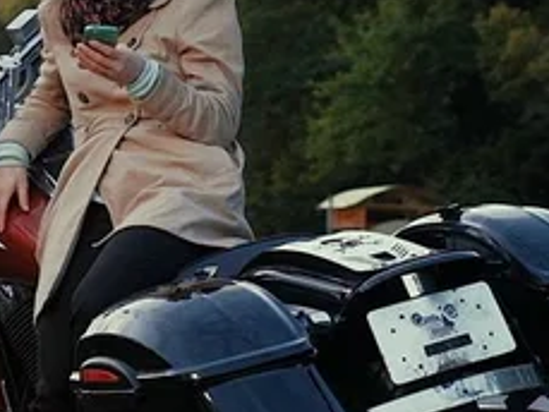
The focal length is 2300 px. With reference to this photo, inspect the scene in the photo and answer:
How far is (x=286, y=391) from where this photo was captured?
4.32 metres

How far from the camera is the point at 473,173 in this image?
45274mm

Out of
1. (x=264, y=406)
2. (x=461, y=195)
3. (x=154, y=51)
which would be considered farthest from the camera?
(x=461, y=195)

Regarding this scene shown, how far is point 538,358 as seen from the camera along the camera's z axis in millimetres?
4969

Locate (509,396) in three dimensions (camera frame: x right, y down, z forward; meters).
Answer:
(0.48, 0.39, 4.73)

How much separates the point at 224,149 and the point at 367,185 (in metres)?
44.0

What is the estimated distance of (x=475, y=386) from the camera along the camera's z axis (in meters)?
4.55

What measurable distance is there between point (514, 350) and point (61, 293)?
1051mm

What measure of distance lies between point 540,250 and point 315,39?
4674cm

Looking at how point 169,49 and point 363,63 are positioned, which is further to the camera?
point 363,63

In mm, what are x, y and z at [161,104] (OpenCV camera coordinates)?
(-243, -220, 4952)

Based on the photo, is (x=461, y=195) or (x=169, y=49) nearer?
(x=169, y=49)

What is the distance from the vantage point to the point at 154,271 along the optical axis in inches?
194

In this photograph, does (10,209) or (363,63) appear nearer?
(10,209)

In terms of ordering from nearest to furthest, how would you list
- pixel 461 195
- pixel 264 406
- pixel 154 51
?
pixel 264 406 < pixel 154 51 < pixel 461 195

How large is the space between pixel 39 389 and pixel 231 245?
0.53 metres

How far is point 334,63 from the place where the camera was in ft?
167

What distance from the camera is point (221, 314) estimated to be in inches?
175

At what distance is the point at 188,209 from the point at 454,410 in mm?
757

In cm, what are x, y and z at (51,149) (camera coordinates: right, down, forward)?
(-56, -14, 571)

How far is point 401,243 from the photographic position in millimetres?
4829

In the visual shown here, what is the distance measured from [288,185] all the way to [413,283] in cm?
4794

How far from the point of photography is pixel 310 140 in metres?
49.1
